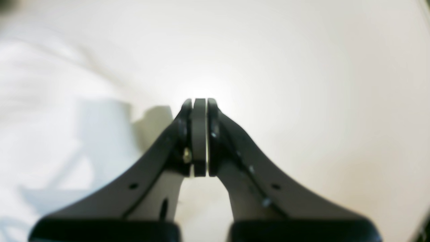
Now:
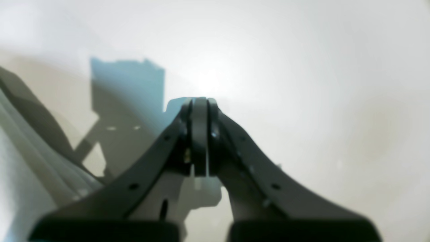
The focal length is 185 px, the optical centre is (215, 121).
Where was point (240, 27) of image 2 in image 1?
[218, 67]
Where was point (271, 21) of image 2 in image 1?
[234, 65]
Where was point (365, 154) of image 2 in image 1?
[293, 144]
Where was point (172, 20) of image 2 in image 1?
[184, 62]
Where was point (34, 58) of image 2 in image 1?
[113, 76]
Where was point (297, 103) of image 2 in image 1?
[250, 109]
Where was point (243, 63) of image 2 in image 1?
[219, 85]
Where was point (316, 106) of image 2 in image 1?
[261, 112]
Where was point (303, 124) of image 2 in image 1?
[253, 122]
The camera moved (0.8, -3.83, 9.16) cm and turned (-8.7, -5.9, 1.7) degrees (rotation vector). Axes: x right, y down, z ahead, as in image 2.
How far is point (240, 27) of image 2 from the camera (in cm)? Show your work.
Same point in image 1: (218, 67)
Lens distortion: small
Without the rotation = (218, 67) rotated by (8.7, 5.9, -1.7) degrees = (236, 34)
Shift in y = 34 − 27 = 7 px, too small to triangulate
Depth by eye ≈ 11.0 cm
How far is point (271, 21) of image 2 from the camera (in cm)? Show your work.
Same point in image 1: (234, 65)
Lens distortion: small
Without the rotation = (234, 65) rotated by (8.7, 5.9, -1.7) degrees = (253, 30)
Shift in x = 253 − 271 = -18 px
Pixels from centre = 253 − 215 = 38 px
Depth = (focal length × move right − pixels from centre × move ahead) ÷ shift = (185 × 0.8 − 38 × 9.16) ÷ (-18) = (148 − 348.08) ÷ (-18) = -200.08 ÷ (-18) = 11.1 cm
